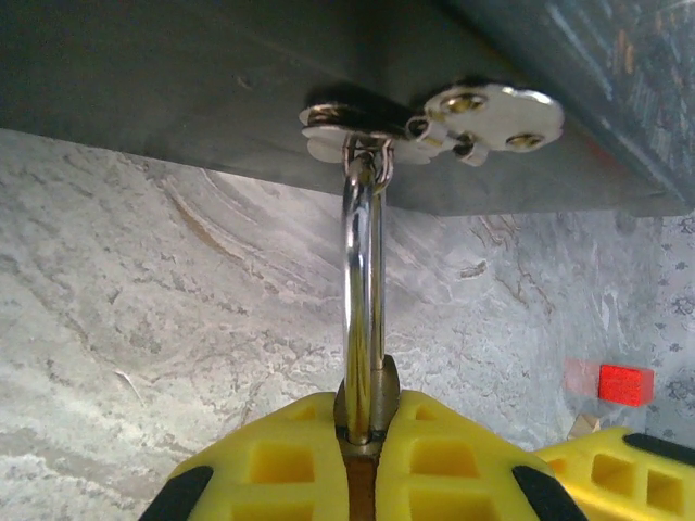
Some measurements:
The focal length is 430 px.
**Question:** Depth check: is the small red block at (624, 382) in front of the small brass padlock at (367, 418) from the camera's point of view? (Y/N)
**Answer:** N

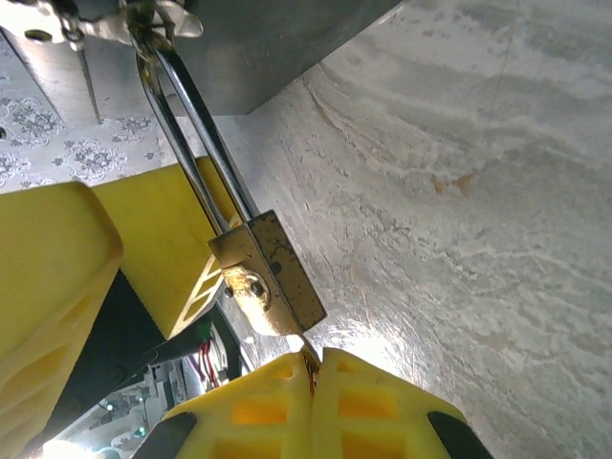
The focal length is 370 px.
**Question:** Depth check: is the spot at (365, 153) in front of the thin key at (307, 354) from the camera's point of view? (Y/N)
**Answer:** N

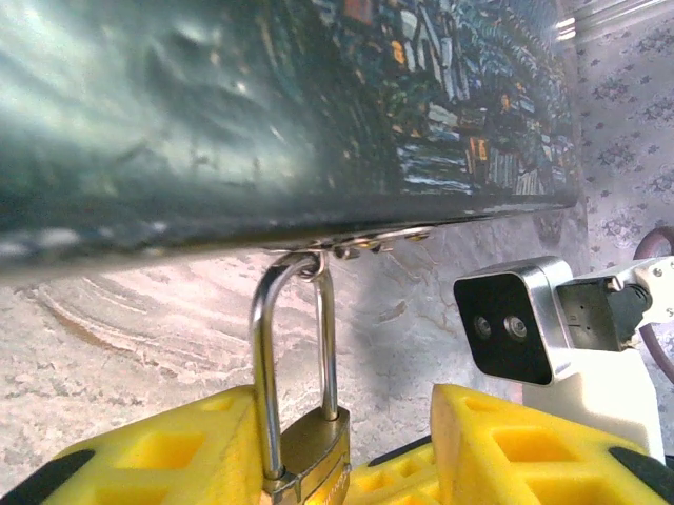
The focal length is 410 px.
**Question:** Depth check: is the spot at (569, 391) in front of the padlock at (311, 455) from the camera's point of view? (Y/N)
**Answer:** N

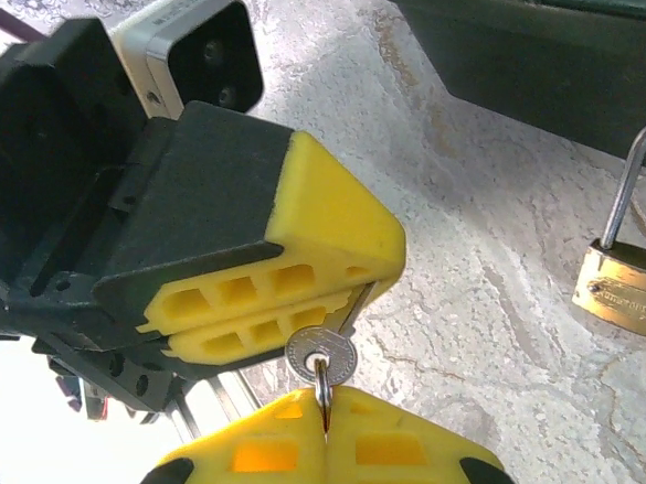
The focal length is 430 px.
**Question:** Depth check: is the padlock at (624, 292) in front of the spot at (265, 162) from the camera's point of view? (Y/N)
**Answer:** N

